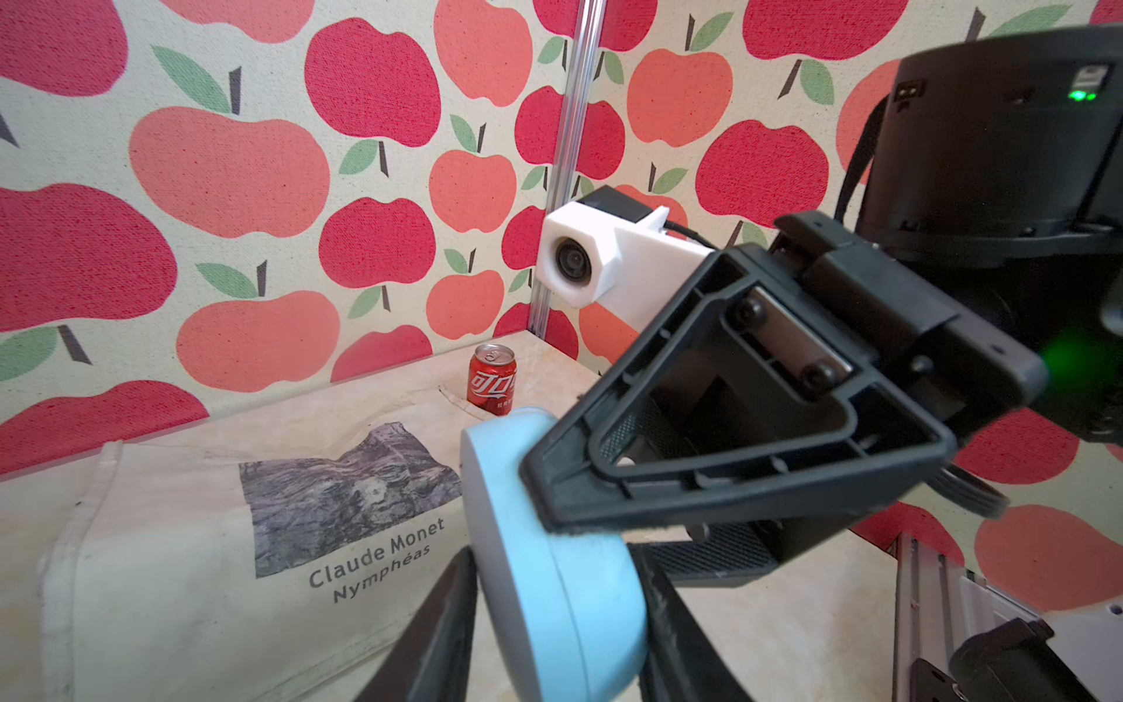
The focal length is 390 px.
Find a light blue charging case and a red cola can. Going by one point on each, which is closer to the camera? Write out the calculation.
Light blue charging case: pixel (563, 593), depth ~ 7.3 cm
Red cola can: pixel (493, 367), depth ~ 51.4 cm
Comparison: 7.3 < 51.4
Answer: light blue charging case
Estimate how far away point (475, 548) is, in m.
0.09
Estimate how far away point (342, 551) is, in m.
0.31
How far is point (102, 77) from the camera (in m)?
0.37
